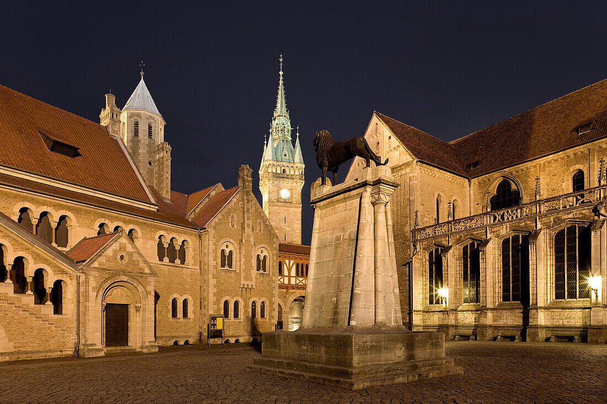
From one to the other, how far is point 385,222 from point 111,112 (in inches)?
1122

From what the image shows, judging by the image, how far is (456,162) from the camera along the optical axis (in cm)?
3844

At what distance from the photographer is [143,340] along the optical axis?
2328 centimetres

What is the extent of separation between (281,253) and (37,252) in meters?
23.7

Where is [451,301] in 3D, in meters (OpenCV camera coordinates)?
(9.45, 6.36, 30.22)

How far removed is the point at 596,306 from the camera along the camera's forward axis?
22.4 metres

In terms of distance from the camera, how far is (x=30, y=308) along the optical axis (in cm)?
1909

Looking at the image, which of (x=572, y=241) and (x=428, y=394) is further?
(x=572, y=241)

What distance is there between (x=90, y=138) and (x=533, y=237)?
27.6 m

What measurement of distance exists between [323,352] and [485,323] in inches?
785

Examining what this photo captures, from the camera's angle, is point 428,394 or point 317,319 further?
point 317,319

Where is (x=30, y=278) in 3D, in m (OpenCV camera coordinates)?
(-11.10, 3.11, 19.16)

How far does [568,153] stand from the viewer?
30375 mm

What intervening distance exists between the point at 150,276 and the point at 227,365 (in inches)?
437

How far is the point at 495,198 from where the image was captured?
1401 inches

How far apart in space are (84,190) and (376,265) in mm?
20817

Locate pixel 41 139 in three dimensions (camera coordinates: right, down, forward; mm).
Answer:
(-14881, -3575, 26828)

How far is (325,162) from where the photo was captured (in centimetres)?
1308

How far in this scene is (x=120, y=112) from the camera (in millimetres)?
34750

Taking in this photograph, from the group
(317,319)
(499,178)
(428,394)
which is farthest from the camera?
(499,178)

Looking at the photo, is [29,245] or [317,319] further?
[29,245]

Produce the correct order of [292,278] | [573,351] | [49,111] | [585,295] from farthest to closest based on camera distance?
1. [292,278]
2. [49,111]
3. [585,295]
4. [573,351]

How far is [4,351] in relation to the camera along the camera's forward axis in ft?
58.9
